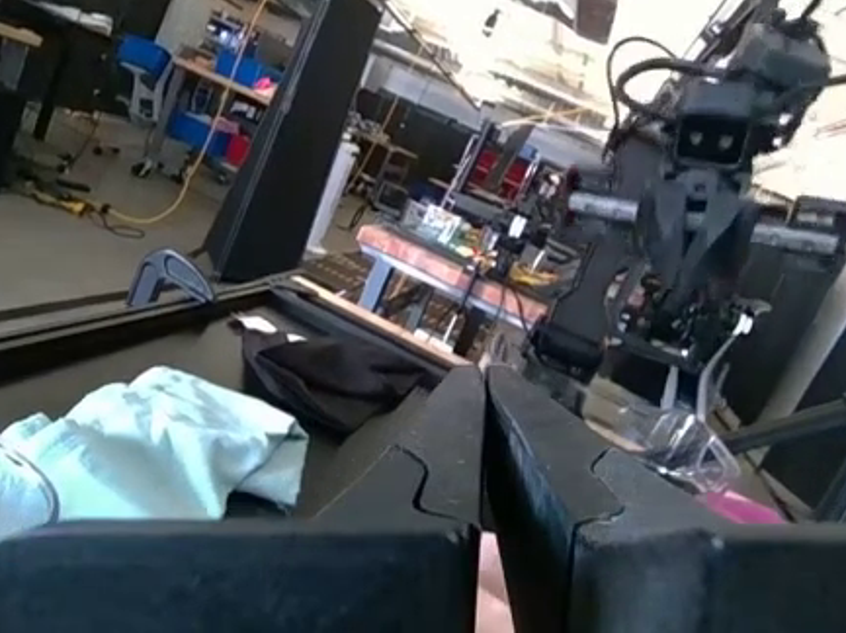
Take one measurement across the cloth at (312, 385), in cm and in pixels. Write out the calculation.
True size: about 16.5 cm
Edge pixels: (245, 376), (402, 397)
Apparent size = sqrt((402 - 245)^2 + (397 - 376)^2) = 158 px
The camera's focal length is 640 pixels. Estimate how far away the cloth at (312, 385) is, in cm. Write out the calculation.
Depth = focal length * true size / apparent size = 640 * 16.5 / 158 = 66.8 cm
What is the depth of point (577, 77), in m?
5.07
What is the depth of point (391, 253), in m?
2.13
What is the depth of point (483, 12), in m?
5.06
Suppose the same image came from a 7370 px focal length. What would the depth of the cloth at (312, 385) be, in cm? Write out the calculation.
Depth = focal length * true size / apparent size = 7370 * 16.5 / 158 = 769.7 cm
